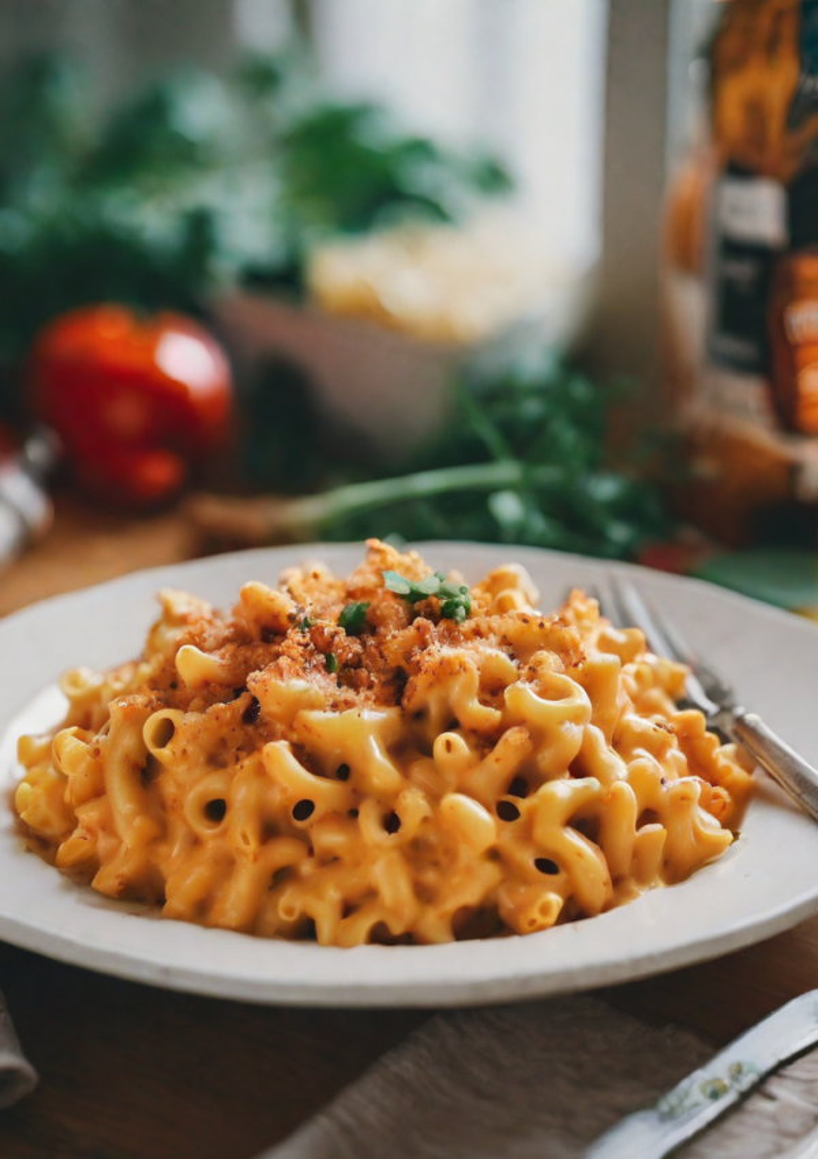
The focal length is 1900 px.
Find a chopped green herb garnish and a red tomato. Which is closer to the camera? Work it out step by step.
Chopped green herb garnish: at (432, 588), depth ≈ 45.7 cm
Red tomato: at (131, 397), depth ≈ 72.3 cm
Depths: 45.7 < 72.3
Answer: chopped green herb garnish
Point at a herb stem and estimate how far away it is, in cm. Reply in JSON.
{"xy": [355, 501], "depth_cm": 64.4}
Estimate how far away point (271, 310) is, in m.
0.756
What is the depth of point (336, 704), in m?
0.437
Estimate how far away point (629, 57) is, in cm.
71.7
